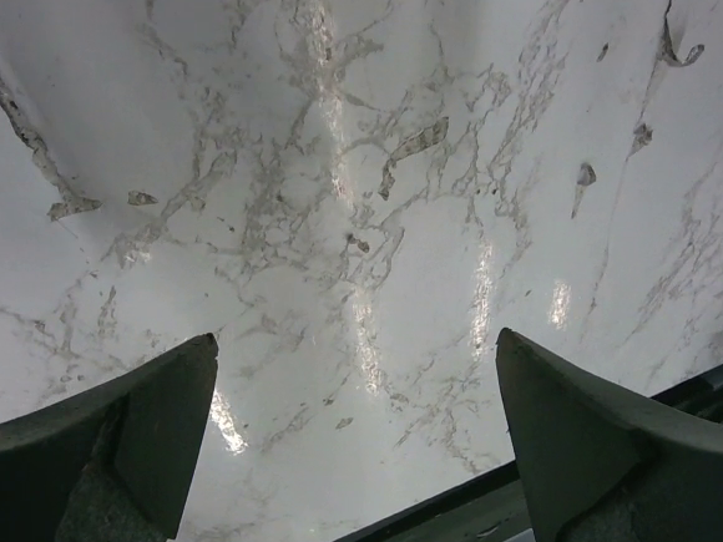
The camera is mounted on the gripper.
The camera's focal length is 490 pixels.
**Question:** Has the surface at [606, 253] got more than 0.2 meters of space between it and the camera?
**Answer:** yes

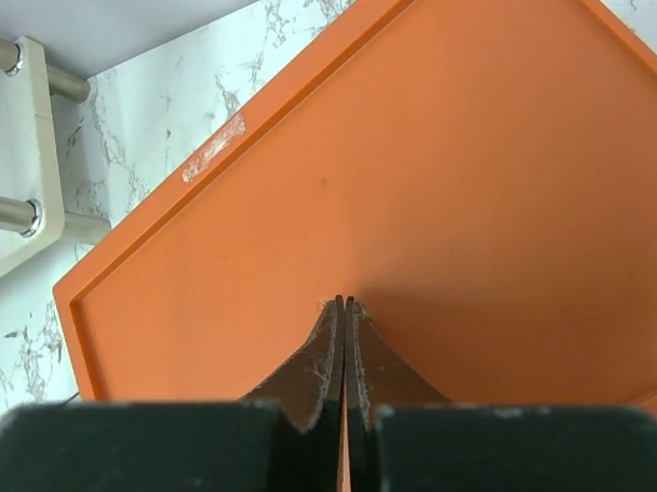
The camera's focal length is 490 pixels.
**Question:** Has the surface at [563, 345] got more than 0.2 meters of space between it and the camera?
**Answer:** no

